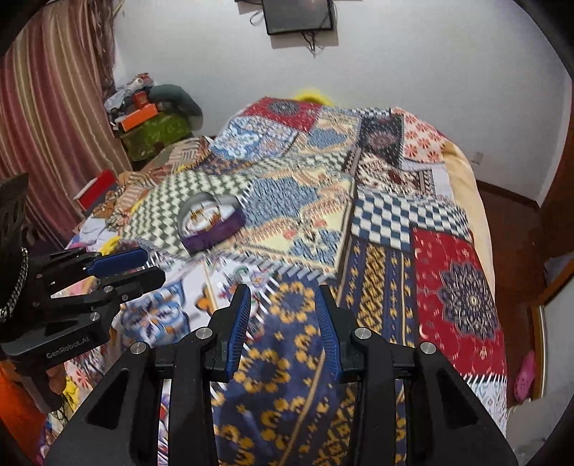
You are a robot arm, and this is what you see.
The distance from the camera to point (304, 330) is 17.4 cm.
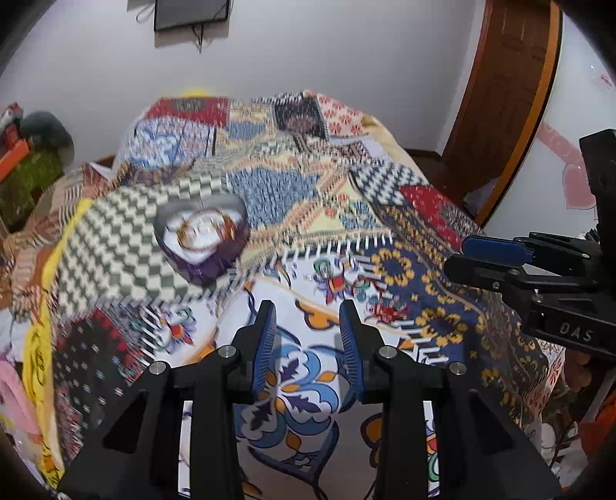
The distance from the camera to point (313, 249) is 20.7 cm.
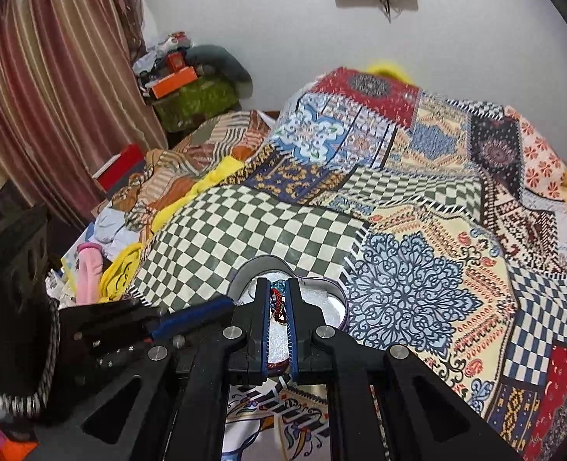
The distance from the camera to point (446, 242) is 20.5 cm.
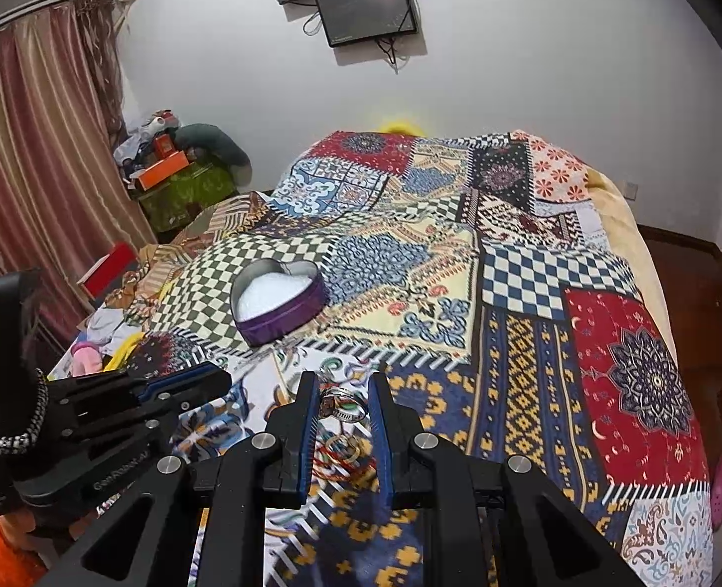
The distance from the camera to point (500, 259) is 27.8 cm.
